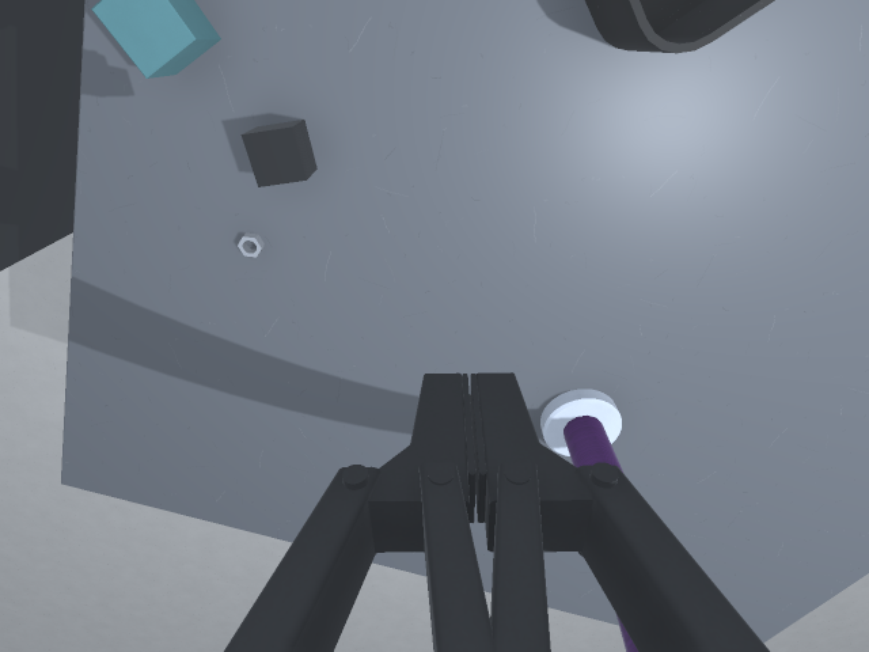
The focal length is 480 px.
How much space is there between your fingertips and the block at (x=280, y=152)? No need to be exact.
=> 32 centimeters.
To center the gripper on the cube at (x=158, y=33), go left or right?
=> Left.
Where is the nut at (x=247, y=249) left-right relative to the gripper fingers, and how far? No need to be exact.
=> 19 centimeters left.
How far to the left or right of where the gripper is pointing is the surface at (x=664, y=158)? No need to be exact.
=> 19 centimeters right.
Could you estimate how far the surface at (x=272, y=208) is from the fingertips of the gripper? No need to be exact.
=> 38 centimeters.
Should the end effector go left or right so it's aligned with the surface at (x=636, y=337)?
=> Right.
